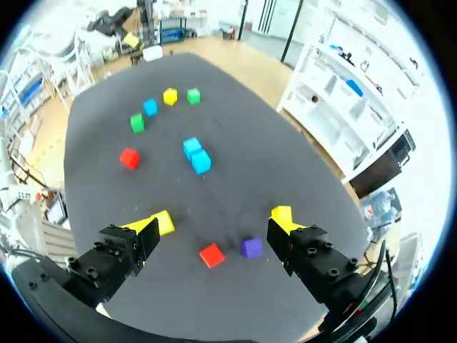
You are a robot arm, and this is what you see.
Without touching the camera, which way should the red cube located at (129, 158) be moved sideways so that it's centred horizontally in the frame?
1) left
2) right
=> 2
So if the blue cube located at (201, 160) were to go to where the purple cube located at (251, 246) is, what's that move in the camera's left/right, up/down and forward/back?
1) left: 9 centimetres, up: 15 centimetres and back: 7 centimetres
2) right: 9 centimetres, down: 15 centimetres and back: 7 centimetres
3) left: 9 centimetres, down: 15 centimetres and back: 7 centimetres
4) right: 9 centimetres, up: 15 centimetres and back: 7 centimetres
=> 2
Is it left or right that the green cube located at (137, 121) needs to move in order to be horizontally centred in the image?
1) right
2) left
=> 1
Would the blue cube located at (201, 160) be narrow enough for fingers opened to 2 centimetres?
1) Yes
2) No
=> 2
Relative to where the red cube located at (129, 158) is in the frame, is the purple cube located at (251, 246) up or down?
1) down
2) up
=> 1
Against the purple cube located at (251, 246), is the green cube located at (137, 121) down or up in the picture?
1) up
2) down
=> 1
